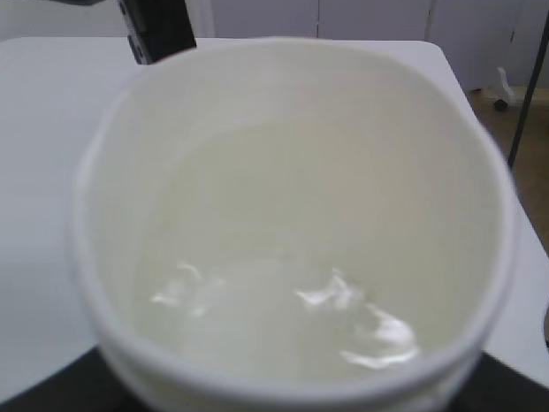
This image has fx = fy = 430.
range to the surface at (x=15, y=210) = 31.9 centimetres
the surface at (x=59, y=47) or the surface at (x=33, y=347) in front = the surface at (x=33, y=347)
depth to the surface at (x=32, y=81) = 48.7 centimetres
farther from viewpoint the surface at (x=56, y=213) vs the surface at (x=27, y=26) = the surface at (x=27, y=26)
the surface at (x=529, y=56) z-depth = 143.1 centimetres
